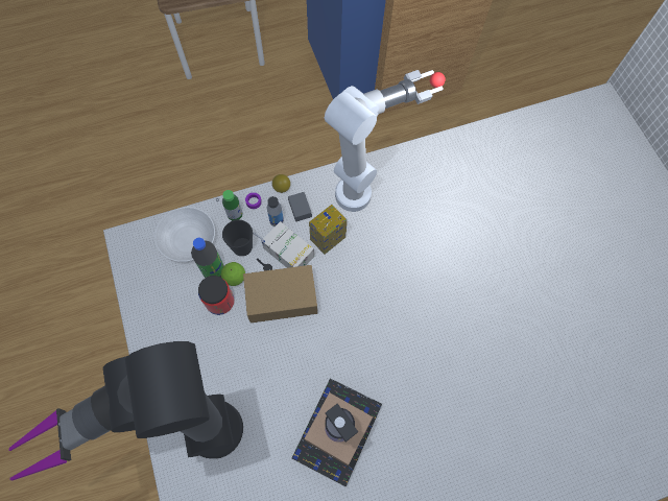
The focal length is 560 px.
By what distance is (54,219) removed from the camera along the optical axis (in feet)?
8.349

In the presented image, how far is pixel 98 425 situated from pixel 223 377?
49.6 centimetres

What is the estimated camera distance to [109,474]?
84.37 inches

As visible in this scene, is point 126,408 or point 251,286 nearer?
point 126,408

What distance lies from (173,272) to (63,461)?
2.191 feet

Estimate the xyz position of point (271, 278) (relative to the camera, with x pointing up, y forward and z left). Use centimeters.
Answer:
(-7.5, 151.4, 16.9)

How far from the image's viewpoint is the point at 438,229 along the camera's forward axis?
1.664m

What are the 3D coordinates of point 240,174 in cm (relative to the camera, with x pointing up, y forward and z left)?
(36.0, 264.6, 44.4)

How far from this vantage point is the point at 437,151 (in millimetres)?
1765

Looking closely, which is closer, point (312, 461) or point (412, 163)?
point (312, 461)

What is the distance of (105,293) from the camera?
95.09 inches

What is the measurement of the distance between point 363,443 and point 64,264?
5.587ft

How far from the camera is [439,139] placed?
1.783 m

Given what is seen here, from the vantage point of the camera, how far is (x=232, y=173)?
2.647 metres

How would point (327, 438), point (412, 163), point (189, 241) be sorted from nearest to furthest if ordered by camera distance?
point (327, 438), point (189, 241), point (412, 163)

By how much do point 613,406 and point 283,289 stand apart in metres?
0.930

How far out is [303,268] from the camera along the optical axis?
1526 mm
